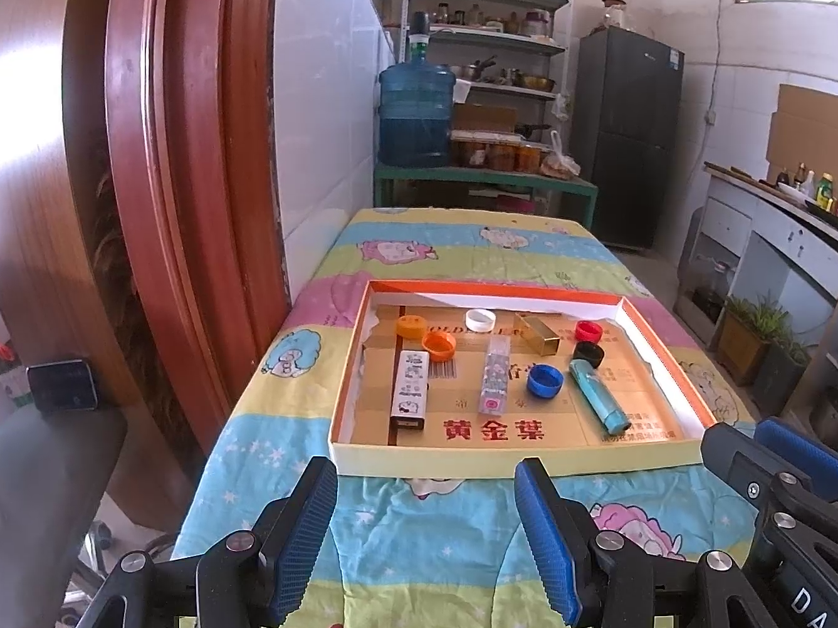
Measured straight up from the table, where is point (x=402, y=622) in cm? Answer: 0.0 centimetres
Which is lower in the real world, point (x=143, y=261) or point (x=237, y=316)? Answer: Point (x=237, y=316)
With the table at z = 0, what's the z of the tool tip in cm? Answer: 10.5 centimetres
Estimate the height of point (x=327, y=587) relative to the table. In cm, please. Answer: 0.0 centimetres
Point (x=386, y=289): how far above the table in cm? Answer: 2.4 centimetres
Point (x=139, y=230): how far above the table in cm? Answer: 13.3 centimetres
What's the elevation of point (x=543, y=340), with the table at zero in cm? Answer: 2.1 centimetres
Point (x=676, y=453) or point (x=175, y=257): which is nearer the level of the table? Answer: Point (x=676, y=453)
